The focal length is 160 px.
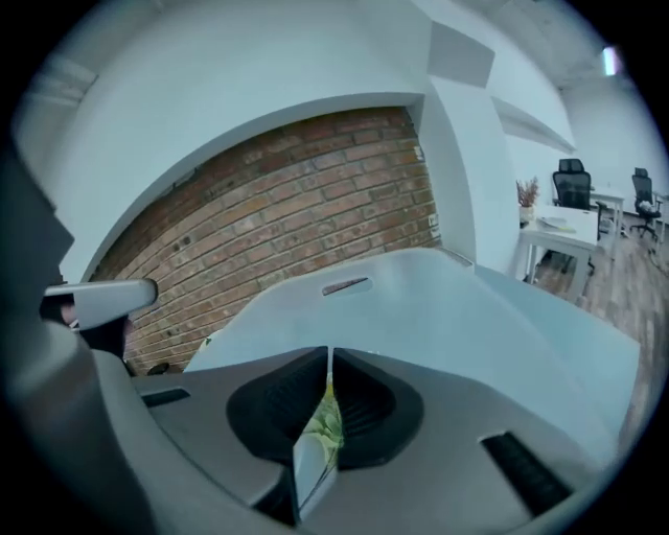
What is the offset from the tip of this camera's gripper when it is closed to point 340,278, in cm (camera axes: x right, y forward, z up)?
(1.7, 11.6, 3.7)

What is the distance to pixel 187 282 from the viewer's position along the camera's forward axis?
0.537m

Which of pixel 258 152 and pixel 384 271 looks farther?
pixel 258 152

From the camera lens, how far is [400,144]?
51.2 cm

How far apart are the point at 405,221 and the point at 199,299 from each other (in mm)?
951

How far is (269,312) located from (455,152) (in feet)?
2.368

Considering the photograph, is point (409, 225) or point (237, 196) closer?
point (237, 196)

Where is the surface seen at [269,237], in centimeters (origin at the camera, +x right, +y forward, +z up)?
(-23.5, 54.7, 10.7)

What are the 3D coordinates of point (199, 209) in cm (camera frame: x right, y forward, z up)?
(-51.1, 47.1, 21.9)

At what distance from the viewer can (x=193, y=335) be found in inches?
23.90

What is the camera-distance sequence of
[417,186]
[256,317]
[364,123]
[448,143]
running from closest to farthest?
1. [256,317]
2. [448,143]
3. [364,123]
4. [417,186]

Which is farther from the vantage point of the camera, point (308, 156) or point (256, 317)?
point (308, 156)

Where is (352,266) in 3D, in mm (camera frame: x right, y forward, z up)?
(27, 217, 0)

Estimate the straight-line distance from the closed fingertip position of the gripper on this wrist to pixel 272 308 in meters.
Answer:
0.140

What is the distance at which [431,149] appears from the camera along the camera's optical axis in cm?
48.4

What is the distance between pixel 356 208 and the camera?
56.4 cm

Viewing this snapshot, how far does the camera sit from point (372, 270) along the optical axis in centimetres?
21.1

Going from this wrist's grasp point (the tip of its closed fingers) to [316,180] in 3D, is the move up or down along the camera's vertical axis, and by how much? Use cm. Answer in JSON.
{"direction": "up", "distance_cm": 36.1}

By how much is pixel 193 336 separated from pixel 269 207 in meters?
0.755

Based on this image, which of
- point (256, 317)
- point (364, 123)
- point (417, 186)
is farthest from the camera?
point (417, 186)

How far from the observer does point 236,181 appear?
1.545ft

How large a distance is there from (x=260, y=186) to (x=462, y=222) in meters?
0.767

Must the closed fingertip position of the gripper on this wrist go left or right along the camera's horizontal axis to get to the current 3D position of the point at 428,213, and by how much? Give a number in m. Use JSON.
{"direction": "right", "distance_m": 0.421}

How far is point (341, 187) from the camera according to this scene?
0.535m

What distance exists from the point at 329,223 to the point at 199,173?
54.4 cm

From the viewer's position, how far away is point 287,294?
0.230m

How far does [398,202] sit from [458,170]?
10.06 inches
